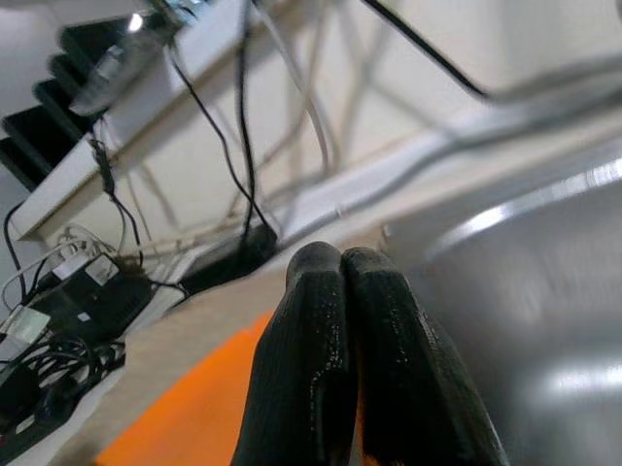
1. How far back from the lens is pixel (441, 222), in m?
0.299
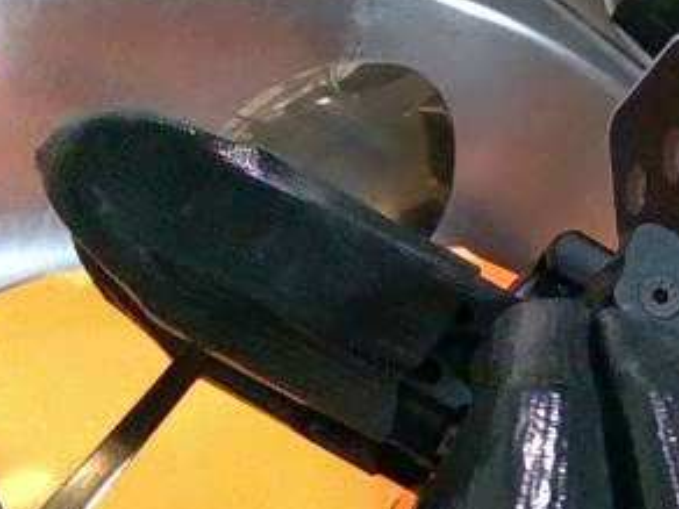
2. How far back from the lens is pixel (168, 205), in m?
0.134
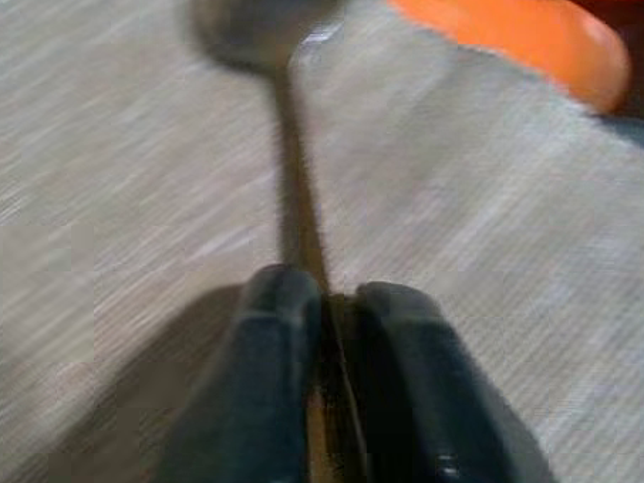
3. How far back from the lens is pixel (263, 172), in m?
0.125
